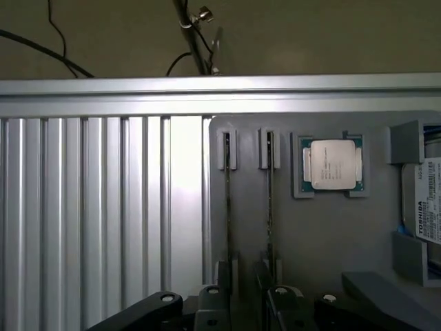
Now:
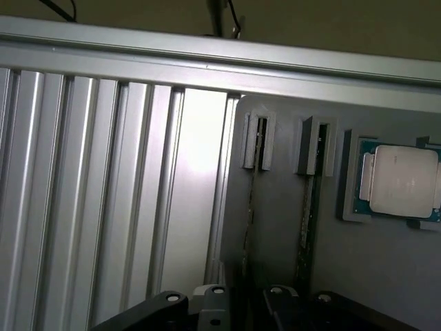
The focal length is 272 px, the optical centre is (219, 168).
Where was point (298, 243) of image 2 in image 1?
[266, 219]
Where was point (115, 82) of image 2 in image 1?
[118, 118]
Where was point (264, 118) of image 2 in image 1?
[227, 133]
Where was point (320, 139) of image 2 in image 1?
[269, 142]
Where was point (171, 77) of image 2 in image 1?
[159, 109]
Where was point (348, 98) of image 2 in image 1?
[290, 108]
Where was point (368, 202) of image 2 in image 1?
[310, 183]
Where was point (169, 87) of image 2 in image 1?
[158, 117]
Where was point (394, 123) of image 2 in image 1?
[324, 123]
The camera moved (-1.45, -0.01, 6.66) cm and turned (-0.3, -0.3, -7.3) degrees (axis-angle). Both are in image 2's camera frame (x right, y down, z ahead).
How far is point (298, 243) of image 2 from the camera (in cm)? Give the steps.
Same point in image 1: (266, 219)
Lens distortion: small
With the camera's turn undone = (266, 219) rotated by (0.3, 0.3, 7.3) degrees = (261, 223)
Disparity in x = 261 - 298 = -37 px
Pixels from centre = 261 - 219 = 42 px
Depth = (focal length · move right - pixels from centre · move ahead) / disparity = (272 · (-1.45) - 42 · 6.66) / (-37) = (-394.4 - 279.72) / (-37) = -674.12 / (-37) = 18.2 cm
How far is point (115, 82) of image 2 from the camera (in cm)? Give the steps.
Same point in image 1: (118, 118)
Lens distortion: small
With the camera's turn undone = (118, 118) rotated by (0.3, 0.3, 7.3) degrees = (127, 104)
Disparity in y = 104 - 82 = 22 px
Pixels from centre = 104 - 168 = -64 px
Depth = (focal length · move down - pixels from centre · move ahead) / disparity = (272 · (-0.01) - (-64) · 6.66) / 22 = (-2.72 - (-426.24)) / 22 = 423.52 / 22 = 19.3 cm
